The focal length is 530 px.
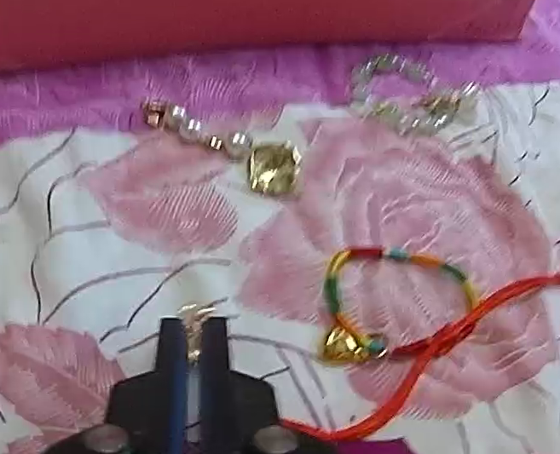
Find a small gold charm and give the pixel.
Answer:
(197, 318)

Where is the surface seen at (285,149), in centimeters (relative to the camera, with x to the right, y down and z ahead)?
(0.2, -2.6, 17.8)

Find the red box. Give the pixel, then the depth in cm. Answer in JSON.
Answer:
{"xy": [259, 5], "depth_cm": 18.2}

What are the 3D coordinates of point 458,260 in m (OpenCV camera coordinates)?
(0.061, 0.011, 0.172)

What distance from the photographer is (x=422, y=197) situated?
0.602ft

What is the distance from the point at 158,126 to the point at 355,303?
3.39 inches

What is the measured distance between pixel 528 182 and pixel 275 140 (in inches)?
4.32

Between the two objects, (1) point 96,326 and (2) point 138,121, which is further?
(2) point 138,121

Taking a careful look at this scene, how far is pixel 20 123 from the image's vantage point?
0.16 m

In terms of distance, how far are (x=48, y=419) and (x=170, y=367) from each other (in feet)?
0.14

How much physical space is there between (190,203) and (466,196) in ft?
0.34

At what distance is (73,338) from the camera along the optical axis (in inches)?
4.90

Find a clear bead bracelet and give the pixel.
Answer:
(413, 95)

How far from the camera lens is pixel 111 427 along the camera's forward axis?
0.256 feet

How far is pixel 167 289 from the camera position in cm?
14.1

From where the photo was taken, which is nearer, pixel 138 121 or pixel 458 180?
pixel 138 121

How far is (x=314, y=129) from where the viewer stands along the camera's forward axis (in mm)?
187

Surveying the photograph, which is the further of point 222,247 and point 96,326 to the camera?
point 222,247

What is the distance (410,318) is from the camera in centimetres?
15.3

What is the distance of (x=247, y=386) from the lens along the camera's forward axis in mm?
95
